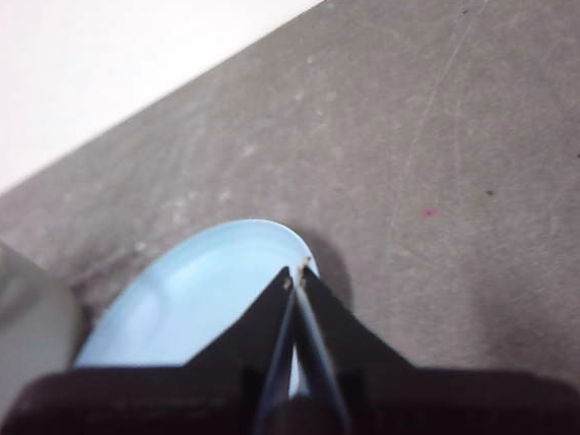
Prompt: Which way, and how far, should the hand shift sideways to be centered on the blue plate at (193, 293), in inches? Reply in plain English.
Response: Relative to the jaws, the side-to-side position of the blue plate at (193, 293) is 3.1 inches left.

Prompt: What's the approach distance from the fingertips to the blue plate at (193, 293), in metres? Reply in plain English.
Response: The axial distance from the jaws to the blue plate at (193, 293) is 0.184 metres.

